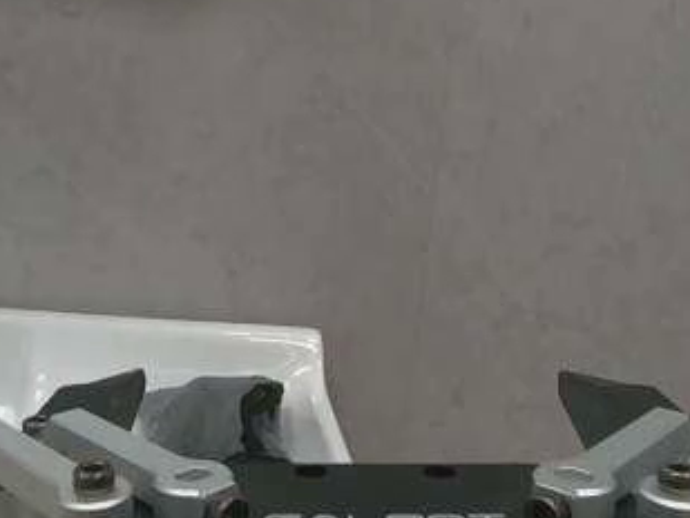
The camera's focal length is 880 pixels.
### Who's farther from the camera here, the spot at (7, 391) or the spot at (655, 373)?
spot at (655, 373)

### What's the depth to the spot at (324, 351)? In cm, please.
72

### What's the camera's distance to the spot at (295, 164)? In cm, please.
67

